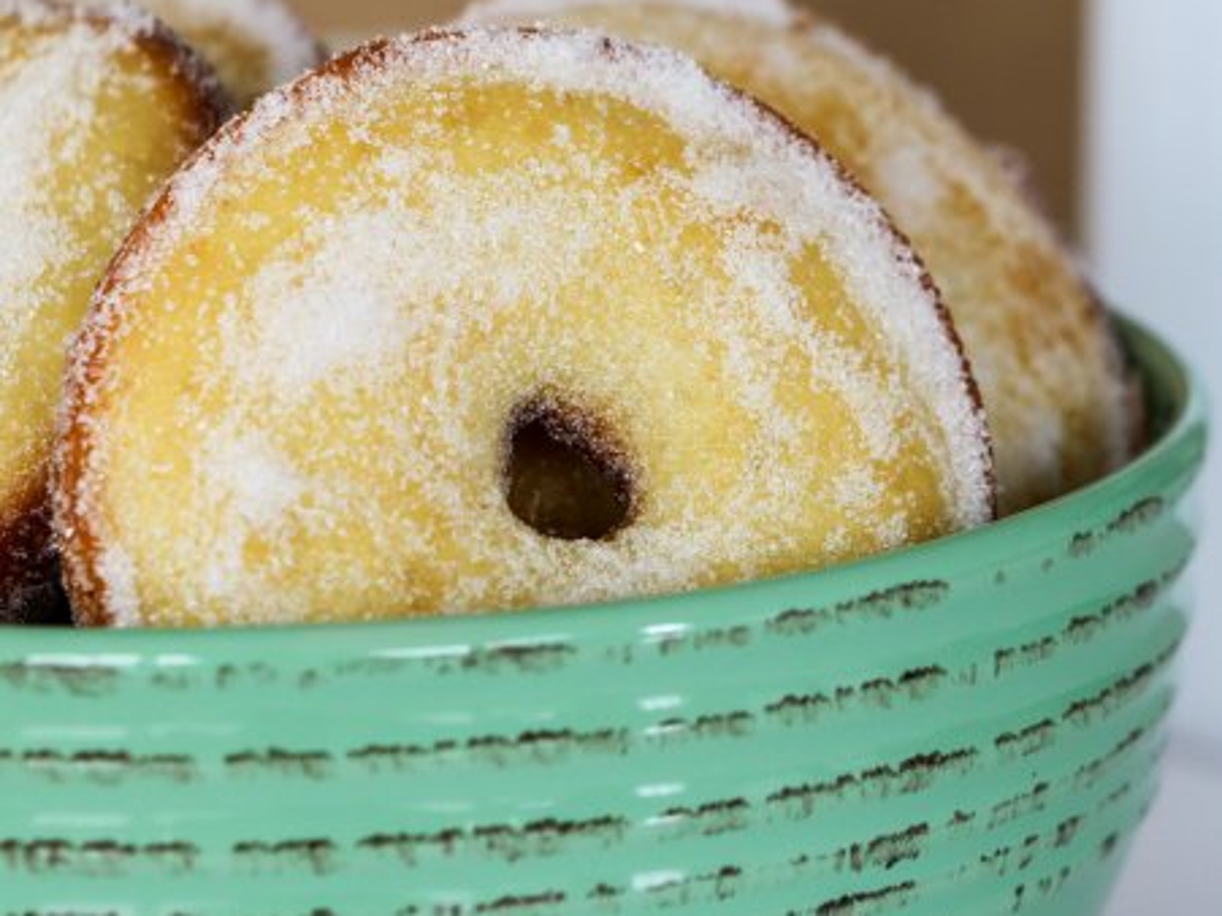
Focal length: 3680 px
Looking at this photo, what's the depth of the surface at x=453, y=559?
About 12.6 inches.
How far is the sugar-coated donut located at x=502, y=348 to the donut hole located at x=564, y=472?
About 0.6 inches.
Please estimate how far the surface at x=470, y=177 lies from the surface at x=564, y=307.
About 0.6 inches.
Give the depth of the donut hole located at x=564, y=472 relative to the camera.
About 13.4 inches.
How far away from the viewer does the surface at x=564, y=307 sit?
About 13.1 inches.
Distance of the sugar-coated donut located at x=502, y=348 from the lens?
About 13.0 inches.
